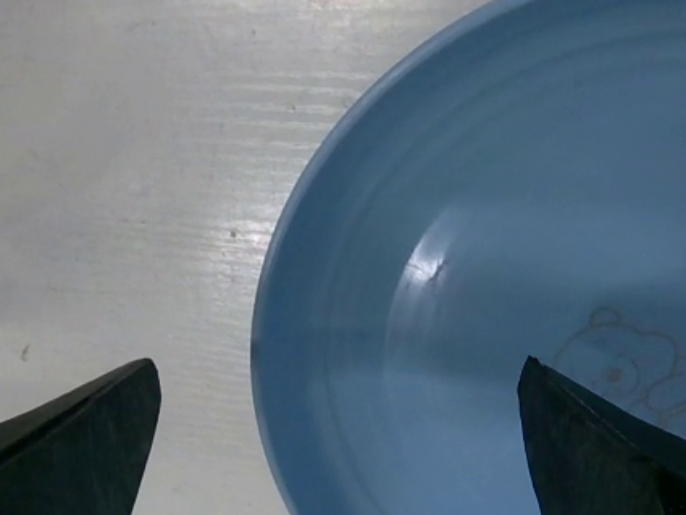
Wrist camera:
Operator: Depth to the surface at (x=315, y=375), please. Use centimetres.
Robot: Approx. 18.0 cm.
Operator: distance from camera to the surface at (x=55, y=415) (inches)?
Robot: Approx. 4.2 in.
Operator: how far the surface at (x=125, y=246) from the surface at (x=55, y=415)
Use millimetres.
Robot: Approx. 106 mm.
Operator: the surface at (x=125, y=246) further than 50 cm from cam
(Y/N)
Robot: N.
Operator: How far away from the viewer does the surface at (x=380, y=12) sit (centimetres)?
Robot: Approx. 16.3 cm.
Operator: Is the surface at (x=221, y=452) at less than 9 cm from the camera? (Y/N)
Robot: N.
